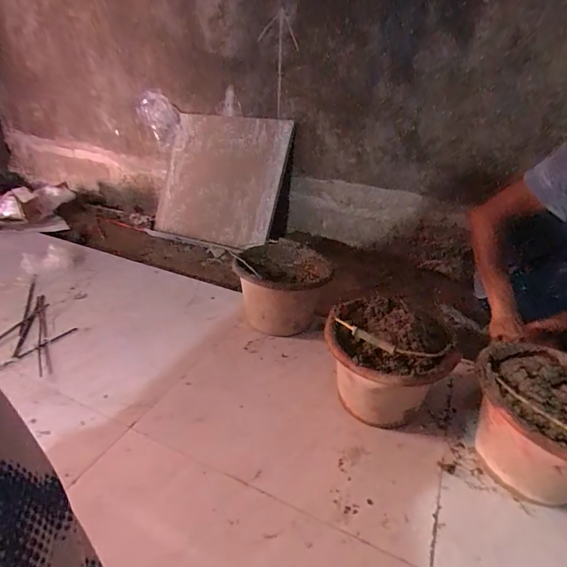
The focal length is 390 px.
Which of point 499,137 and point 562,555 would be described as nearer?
point 562,555

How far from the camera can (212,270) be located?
1511 mm

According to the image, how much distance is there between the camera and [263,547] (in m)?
0.604

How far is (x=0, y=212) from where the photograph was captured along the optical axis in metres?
1.743

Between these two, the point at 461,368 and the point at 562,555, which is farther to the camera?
the point at 461,368

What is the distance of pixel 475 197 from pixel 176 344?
1081 mm

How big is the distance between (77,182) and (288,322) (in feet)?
6.542

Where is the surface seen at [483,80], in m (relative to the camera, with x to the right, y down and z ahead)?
(0.552, -0.560, 1.066)

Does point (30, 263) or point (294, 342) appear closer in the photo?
point (294, 342)

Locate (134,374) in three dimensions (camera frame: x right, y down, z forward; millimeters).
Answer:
(-360, 220, 936)

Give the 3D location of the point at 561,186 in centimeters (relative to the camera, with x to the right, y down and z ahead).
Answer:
(60.4, -21.0, 84.0)

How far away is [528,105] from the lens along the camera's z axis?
107.9cm

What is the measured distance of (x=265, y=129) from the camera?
4.819 ft

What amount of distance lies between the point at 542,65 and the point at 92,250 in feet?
5.132

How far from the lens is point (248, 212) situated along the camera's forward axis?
5.310 ft

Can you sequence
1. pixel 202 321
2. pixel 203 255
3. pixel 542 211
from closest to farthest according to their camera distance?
pixel 542 211, pixel 202 321, pixel 203 255

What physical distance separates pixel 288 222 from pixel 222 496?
1.253m

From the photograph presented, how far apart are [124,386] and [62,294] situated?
18.58 inches

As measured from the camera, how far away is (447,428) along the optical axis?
826 mm

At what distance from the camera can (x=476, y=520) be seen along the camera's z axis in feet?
2.145

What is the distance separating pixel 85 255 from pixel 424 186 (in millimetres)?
1280

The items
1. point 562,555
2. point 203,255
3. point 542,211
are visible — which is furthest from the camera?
point 203,255

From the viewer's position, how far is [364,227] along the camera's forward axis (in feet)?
5.314
